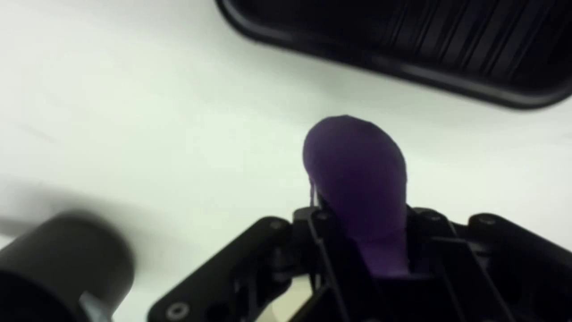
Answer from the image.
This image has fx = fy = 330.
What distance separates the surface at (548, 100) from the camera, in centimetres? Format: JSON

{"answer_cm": 21}

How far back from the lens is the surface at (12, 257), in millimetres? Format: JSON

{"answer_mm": 250}

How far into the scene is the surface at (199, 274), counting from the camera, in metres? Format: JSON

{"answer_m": 0.10}

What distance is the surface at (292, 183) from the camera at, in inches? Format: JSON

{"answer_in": 11}

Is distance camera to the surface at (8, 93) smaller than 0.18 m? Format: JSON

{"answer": false}

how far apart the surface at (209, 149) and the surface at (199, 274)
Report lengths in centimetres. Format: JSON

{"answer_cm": 19}

